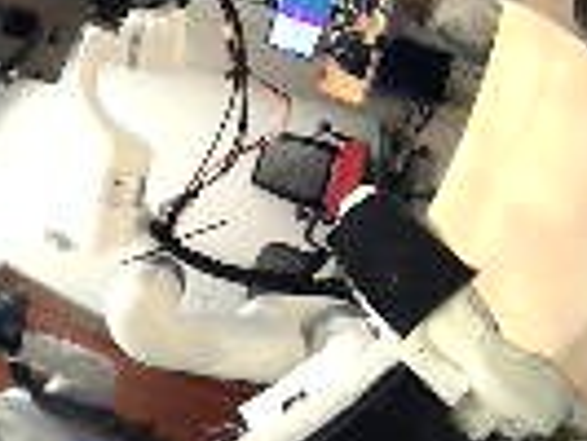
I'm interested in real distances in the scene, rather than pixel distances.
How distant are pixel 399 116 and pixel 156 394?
2383 mm

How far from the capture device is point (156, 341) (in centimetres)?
42.3

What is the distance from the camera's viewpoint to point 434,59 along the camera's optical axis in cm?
201.0

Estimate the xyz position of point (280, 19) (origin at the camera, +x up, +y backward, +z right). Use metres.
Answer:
(1.245, -1.892, -0.020)

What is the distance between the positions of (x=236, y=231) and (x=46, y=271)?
3.793 ft

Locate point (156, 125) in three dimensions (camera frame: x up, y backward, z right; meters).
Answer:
(0.647, -2.195, -0.965)

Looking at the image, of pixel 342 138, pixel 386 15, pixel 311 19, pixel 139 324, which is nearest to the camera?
pixel 139 324

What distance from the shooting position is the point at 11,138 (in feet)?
5.803

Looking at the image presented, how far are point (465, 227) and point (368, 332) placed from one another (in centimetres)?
32.5

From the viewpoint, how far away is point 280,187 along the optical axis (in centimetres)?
238.7

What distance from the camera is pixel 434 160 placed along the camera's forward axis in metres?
2.111

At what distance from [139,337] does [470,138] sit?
0.713 meters

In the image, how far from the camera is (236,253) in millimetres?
2118

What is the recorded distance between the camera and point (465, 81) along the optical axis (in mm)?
1854

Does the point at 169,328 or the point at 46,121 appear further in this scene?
the point at 46,121

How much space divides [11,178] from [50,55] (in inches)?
89.05

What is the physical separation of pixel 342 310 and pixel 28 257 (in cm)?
167.3

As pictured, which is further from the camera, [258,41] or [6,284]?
[258,41]

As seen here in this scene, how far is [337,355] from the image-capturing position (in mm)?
464

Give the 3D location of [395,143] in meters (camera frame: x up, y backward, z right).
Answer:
(0.543, -2.612, 0.796)

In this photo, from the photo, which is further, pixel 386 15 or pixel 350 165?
pixel 350 165

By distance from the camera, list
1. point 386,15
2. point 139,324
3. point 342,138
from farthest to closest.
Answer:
point 342,138
point 386,15
point 139,324

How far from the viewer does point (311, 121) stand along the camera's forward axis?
271.7 centimetres
